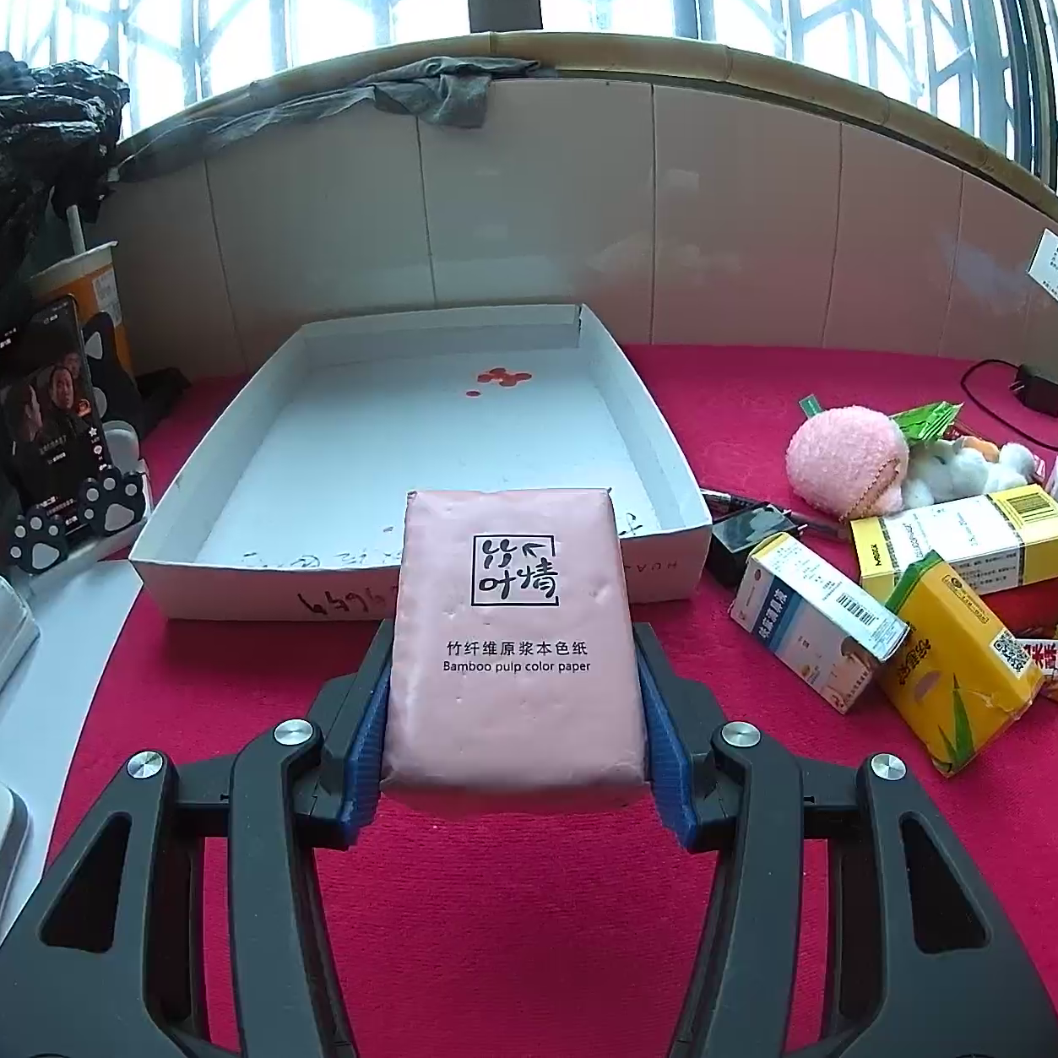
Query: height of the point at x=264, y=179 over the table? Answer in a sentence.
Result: It's 7.2 inches up.
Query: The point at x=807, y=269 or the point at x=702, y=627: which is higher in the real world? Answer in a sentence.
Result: It's the point at x=807, y=269.
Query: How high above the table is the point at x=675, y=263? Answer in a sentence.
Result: It's 3.0 inches up.
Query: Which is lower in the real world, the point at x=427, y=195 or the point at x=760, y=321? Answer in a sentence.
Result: It's the point at x=760, y=321.
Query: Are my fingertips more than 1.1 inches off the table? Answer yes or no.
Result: Yes
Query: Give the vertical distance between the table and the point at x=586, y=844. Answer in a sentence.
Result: Its height is 0.0 inches.
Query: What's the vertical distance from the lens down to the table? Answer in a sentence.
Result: It's 6.5 inches up.
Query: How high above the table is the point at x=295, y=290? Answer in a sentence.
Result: Its height is 2.8 inches.
